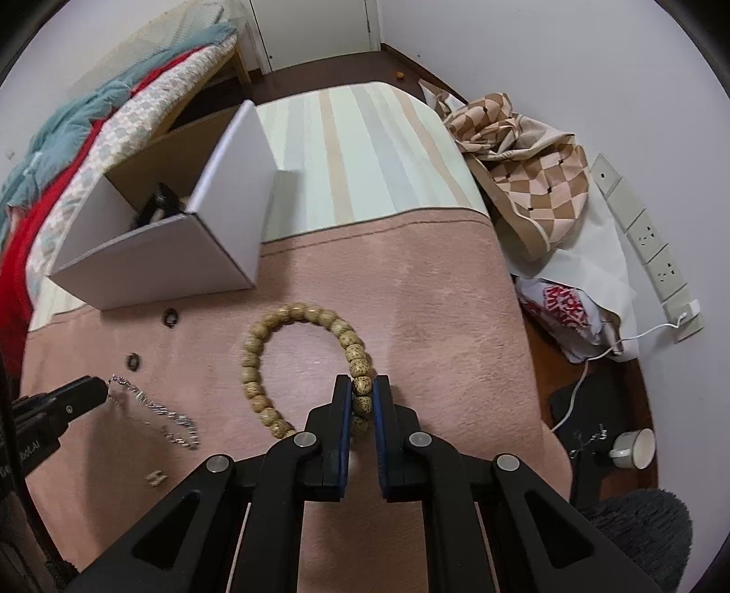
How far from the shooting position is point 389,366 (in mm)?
136

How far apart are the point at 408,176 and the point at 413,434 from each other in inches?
6.93

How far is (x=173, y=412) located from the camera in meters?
0.131

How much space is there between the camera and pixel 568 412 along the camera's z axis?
0.451m

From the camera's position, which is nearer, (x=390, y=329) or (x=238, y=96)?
(x=390, y=329)

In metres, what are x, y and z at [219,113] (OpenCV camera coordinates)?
(-0.106, -0.137, 0.157)

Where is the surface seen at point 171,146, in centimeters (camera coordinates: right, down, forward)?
(-15.8, -12.6, 17.0)

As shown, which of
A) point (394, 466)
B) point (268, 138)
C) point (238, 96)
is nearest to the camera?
point (394, 466)

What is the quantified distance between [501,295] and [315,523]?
0.513ft

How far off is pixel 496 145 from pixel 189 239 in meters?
0.637

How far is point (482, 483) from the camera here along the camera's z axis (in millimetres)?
58

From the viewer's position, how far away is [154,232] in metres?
0.106

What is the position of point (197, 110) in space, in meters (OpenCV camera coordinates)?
(-1.160, -1.329, 1.423)

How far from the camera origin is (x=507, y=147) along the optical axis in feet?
1.688

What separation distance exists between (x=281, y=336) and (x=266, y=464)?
91 millimetres

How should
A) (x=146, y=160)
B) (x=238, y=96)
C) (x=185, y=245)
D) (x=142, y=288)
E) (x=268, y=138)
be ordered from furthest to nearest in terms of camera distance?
(x=238, y=96)
(x=268, y=138)
(x=146, y=160)
(x=142, y=288)
(x=185, y=245)

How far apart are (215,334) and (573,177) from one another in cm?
65.1

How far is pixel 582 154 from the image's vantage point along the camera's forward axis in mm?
407

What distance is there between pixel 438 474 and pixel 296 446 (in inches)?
1.54

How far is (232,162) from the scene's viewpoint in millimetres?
134

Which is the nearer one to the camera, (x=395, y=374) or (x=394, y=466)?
(x=394, y=466)

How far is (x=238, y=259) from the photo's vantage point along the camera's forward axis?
0.144 meters

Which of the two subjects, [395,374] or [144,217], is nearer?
[395,374]
